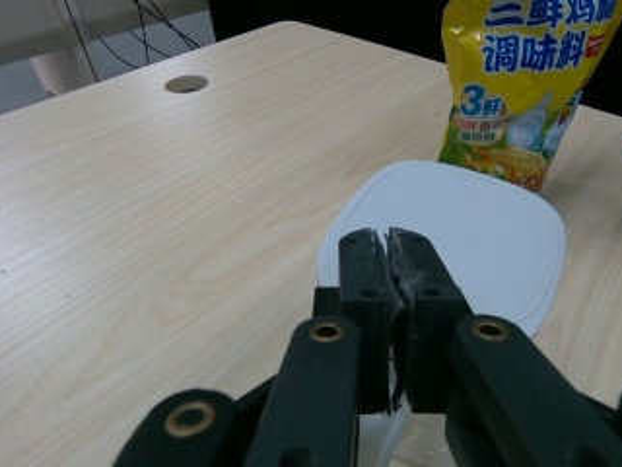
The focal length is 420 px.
Input: What's the distance to the spot at pixel x=172, y=281 from the camera position? Measure in inches. A rough figure will do.
Output: 11 inches
Input: what depth is the lid seen at x=479, y=234 at
Measure in inches. A rough figure will do.
Output: 5 inches
Input: Is the spot at pixel x=358, y=275 more distant from the camera than 7 inches?
Output: no
Input: Is the distance from the camera to the spot at pixel x=547, y=143 greater than the distance to the spot at pixel x=469, y=244?
Output: yes
Input: Depth reading at the spot at pixel x=80, y=197? Measure in inches. A rough figure will do.
Output: 14 inches
Input: Any idea how far the lid seen at x=479, y=234 is from the spot at pixel x=172, y=281? Measure in inches. A rough figure will do.
Output: 8 inches
